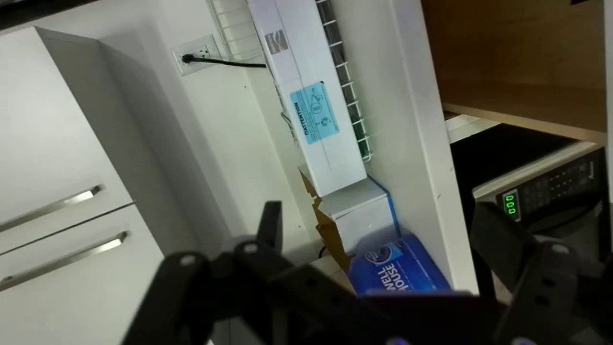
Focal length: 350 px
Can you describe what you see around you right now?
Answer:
The view is tilted, showing white cabinets with metal handles and an open white shelf area with a wall outlet and a plugged-in black cord. A long white box, a smaller box and a blue package are in the shelf area. To the right is an appliance with a keypad and a green lit display, below a wooden shelf.
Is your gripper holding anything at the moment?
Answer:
No, my gripper doesn't appear to be holding anything.
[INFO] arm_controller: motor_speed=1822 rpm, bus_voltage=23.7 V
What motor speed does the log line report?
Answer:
The log line reports a motor speed of 1822 rpm.
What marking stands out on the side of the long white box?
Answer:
It has a light blue label with a line drawing and dark text on it.
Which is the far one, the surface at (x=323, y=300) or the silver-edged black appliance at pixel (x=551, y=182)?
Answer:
The silver-edged black appliance at pixel (x=551, y=182), I'd say.
